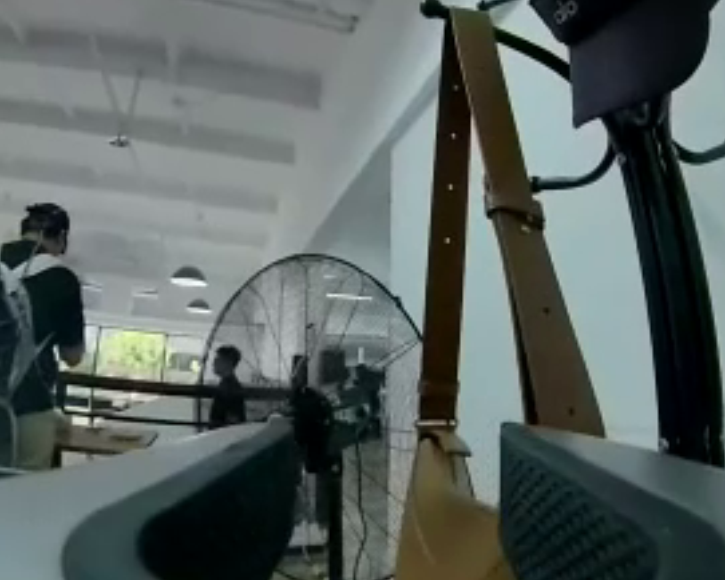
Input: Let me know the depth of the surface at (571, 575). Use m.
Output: 0.085 meters
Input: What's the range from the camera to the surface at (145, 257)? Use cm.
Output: 485.8 centimeters
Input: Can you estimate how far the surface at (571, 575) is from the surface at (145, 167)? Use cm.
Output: 490.3 centimeters
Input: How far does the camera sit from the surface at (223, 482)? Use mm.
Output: 82 millimeters
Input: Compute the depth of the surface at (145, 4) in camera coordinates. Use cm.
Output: 234.6 centimeters
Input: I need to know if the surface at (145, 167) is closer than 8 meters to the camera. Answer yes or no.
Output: Yes
